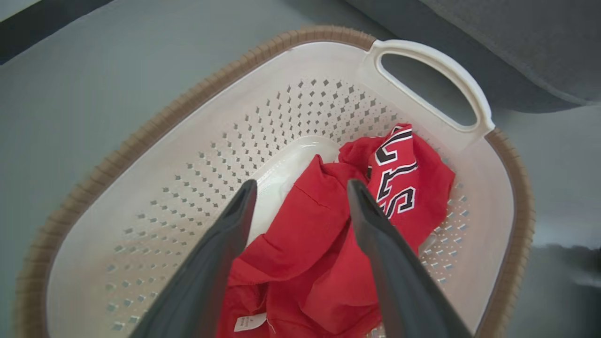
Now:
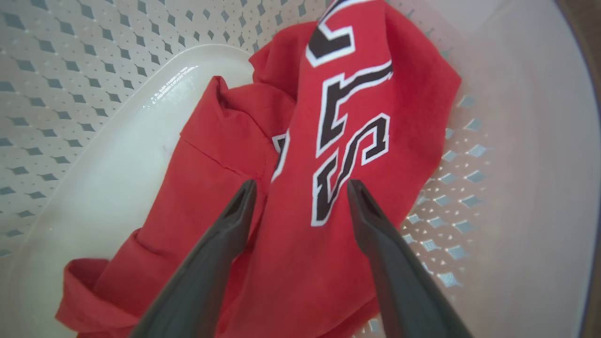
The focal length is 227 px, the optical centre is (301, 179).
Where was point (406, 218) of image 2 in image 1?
[423, 249]
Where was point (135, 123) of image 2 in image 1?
[266, 174]
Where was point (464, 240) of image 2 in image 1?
[453, 261]
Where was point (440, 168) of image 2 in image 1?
[446, 222]
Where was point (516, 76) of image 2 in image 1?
[481, 176]
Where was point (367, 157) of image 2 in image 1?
[401, 209]
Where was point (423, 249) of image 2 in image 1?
[432, 268]
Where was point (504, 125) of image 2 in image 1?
[477, 200]
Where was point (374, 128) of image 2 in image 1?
[406, 194]
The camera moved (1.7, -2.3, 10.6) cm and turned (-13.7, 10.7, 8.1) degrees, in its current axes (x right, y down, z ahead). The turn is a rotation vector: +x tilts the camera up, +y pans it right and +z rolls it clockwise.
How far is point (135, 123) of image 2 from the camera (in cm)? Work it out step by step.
Match in image 1: (266, 174)
Lens distortion: small
Corrected for the turn = (266, 174) rotated by (13.7, -10.7, -8.1) degrees = (214, 125)
Parallax in x = 214 - 135 = 79 px
Pixels from centre = 214 - 301 = -87 px
Depth = (focal length * move right - pixels from centre * move ahead) / parallax = (227 * 1.7 - (-87) * 10.6) / 79 = (385.9 - (-922.2)) / 79 = 1308.1 / 79 = 16.6 cm
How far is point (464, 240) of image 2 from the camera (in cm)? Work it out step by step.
Match in image 1: (453, 261)
Lens distortion: small
Corrected for the turn = (453, 261) rotated by (13.7, -10.7, -8.1) degrees = (398, 183)
Parallax in x = 398 - 464 = -66 px
Pixels from centre = 398 - 301 = 97 px
Depth = (focal length * move right - pixels from centre * move ahead) / parallax = (227 * 1.7 - 97 * 10.6) / (-66) = (385.9 - 1028.2) / (-66) = -642.3 / (-66) = 9.7 cm
